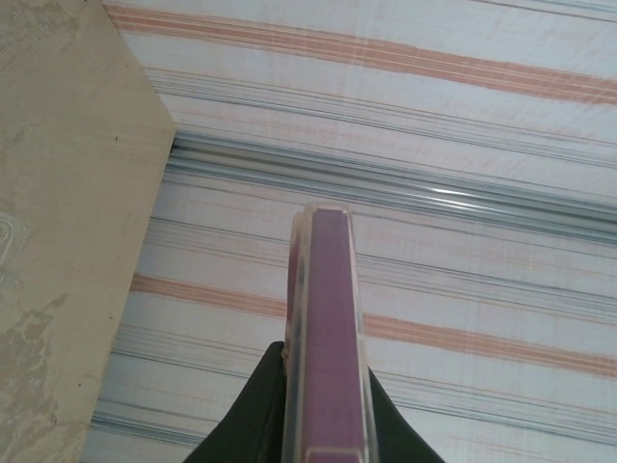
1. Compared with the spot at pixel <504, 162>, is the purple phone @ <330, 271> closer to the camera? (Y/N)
Y
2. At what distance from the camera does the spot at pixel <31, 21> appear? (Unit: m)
0.321 metres
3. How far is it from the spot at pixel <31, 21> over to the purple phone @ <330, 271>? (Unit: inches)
15.4 inches
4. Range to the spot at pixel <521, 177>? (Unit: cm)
61.1 centimetres
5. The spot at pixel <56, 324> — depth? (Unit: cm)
42.2 centimetres
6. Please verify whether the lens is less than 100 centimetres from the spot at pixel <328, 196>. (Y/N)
Y
